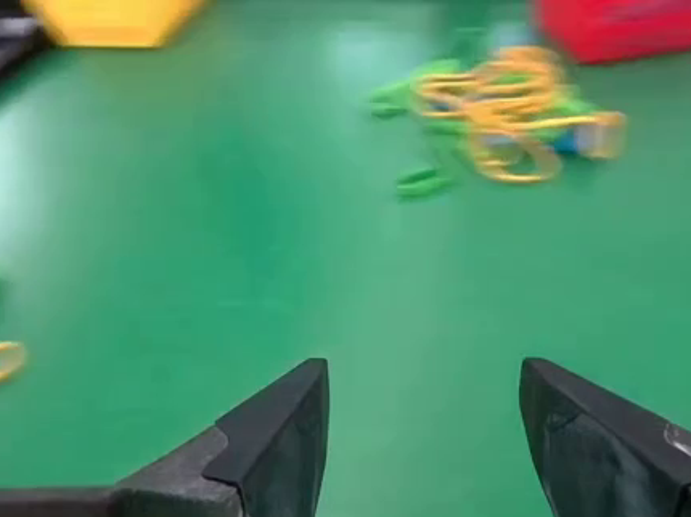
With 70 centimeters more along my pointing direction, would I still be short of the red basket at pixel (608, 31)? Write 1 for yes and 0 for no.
0

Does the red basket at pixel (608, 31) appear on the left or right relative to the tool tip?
I'm going with right.

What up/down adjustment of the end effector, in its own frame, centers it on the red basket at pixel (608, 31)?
Approximately 10.5 centimeters up.

